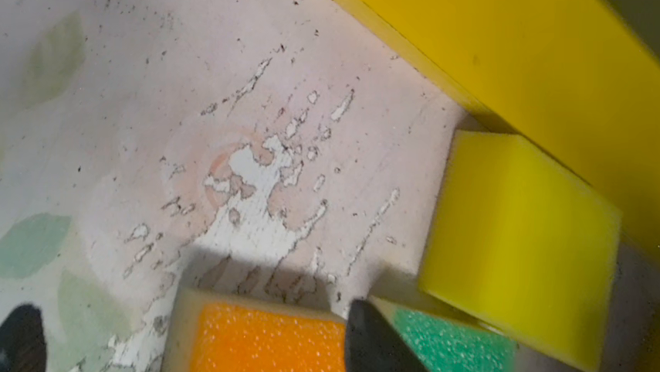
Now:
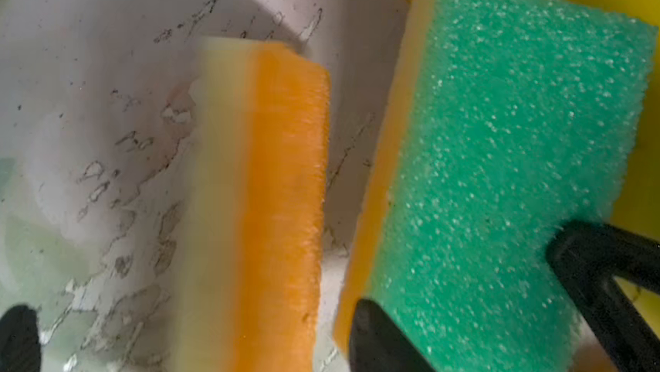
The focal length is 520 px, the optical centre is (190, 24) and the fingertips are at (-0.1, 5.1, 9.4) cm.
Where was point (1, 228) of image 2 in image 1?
[55, 281]
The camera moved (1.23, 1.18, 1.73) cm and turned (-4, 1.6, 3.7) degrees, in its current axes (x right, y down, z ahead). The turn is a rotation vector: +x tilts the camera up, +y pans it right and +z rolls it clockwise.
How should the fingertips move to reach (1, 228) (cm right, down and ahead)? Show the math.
In image 1: (55, 281)
Lens distortion: small
With the camera's turn undone = (55, 281) rotated by (4, -1.6, -3.7) degrees = (59, 247)
Parallax in x = 59 − 1 = 58 px
Pixels from centre = 59 − 190 = -131 px
Depth = (focal length × move right − pixels from centre × move ahead) / parallax = (520 × 1.23 − (-131) × 1.73) / 58 = (639.6 − (-226.63)) / 58 = 866.23 / 58 = 14.9 cm
Right of the camera ≈ -5.4 cm
Down from the camera ≈ 5.4 cm
From the fingertips = (right, down, depth) − fingertips = (-5.4, 5.4, 14.9) − (-0.1, 5.1, 9.4) = (-5.3, 0.3, 5.5) cm
Would the fingertips close on that exact spot? no
